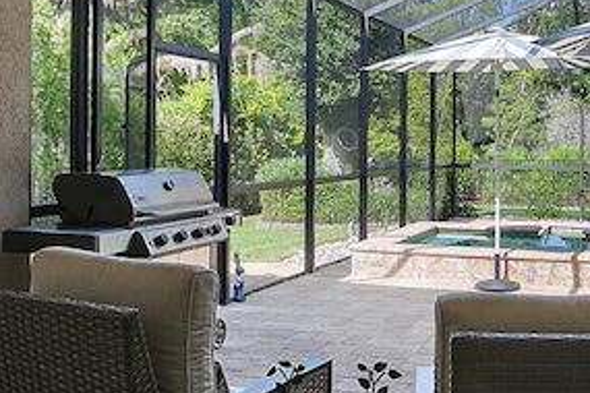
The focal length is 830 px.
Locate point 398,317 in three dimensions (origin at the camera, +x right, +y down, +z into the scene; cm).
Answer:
(78, 91, 627)

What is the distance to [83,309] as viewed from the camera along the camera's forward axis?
2178 mm

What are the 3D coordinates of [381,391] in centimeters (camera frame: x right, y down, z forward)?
(25, 56, 240)

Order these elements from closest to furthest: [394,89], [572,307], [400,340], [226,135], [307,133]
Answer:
[572,307]
[400,340]
[226,135]
[307,133]
[394,89]

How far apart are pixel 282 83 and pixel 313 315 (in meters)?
2.37

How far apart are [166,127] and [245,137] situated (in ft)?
3.81

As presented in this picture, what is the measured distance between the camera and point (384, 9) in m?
9.36

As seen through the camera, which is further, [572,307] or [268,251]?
[268,251]

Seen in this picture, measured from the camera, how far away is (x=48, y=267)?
2585 mm

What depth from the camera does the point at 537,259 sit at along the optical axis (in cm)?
723

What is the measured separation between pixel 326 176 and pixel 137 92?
3.19 metres

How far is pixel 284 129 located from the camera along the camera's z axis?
7.81 metres

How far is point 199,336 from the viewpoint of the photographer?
90.7 inches

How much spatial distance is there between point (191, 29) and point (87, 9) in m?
1.24

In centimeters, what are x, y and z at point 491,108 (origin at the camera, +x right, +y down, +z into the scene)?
(283, -126, 1169)

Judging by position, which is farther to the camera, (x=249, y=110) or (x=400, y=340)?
(x=249, y=110)

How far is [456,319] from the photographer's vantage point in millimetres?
1980

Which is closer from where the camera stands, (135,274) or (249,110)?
(135,274)

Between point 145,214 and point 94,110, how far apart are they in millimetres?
983

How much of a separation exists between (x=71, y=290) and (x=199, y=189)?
2.83 meters

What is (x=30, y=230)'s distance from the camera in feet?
14.9

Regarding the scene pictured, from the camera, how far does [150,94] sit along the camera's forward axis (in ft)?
19.2

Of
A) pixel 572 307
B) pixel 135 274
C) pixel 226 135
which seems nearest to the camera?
pixel 572 307
